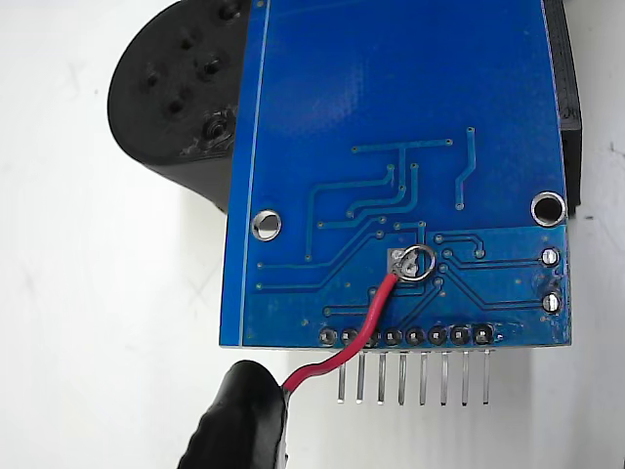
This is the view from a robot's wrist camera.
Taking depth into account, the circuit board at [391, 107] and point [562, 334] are 7 centimeters apart.
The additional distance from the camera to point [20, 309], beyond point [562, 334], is 16 centimeters.
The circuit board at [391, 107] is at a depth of 17 centimeters.
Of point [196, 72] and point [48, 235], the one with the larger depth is point [48, 235].
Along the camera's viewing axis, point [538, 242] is 15 centimeters out.
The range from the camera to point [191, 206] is 28 centimeters.
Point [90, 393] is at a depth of 27 centimeters.
